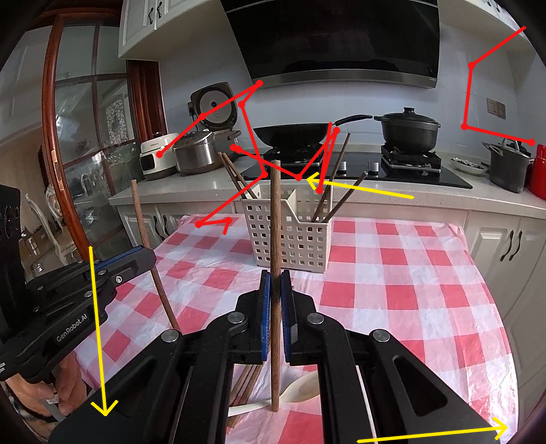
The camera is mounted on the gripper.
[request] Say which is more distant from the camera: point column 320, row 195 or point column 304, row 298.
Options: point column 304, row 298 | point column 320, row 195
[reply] point column 320, row 195
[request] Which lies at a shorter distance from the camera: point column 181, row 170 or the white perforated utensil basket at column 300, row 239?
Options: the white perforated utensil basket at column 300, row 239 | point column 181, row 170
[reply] the white perforated utensil basket at column 300, row 239
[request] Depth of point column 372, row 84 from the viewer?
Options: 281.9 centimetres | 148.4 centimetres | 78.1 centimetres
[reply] 78.1 centimetres
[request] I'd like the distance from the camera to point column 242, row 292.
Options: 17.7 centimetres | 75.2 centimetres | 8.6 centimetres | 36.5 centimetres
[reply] 36.5 centimetres
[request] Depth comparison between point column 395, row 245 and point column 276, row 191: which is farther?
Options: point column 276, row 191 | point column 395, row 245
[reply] point column 395, row 245
